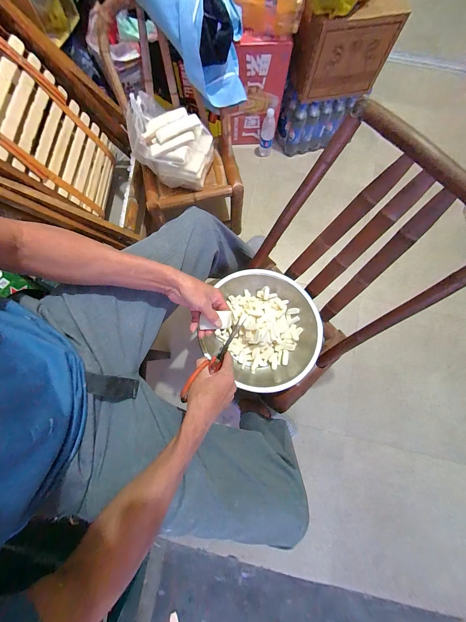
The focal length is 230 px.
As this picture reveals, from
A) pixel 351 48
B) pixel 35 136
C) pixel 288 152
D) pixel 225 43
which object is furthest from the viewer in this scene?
pixel 288 152

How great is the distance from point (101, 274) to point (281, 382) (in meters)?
0.47

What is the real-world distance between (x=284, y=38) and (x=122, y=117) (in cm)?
65.5

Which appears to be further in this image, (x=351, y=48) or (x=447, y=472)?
(x=447, y=472)

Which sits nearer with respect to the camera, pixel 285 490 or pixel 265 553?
pixel 285 490

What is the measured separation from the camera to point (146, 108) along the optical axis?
2.512ft

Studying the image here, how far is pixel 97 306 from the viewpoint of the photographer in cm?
45.0

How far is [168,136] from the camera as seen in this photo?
0.74 metres

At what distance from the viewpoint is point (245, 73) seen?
92.2 centimetres

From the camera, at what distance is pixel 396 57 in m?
1.34

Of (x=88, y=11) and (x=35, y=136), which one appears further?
(x=88, y=11)

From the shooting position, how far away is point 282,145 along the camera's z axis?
3.840 ft

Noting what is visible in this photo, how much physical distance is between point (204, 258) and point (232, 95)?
615 mm

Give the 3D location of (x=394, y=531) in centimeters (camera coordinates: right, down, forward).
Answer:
(61.7, 84.0, 88.6)

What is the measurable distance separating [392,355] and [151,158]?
1.19 meters

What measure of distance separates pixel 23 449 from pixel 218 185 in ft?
2.98

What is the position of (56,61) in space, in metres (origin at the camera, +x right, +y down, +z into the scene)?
(-0.561, -0.790, 0.739)

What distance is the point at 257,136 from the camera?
1174mm

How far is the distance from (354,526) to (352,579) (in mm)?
165

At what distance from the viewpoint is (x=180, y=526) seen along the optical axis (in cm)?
38.2

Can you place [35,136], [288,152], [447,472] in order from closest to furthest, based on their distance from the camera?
[35,136], [447,472], [288,152]

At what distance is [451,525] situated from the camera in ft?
2.92

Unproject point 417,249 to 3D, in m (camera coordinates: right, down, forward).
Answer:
(0.845, -0.280, 1.065)
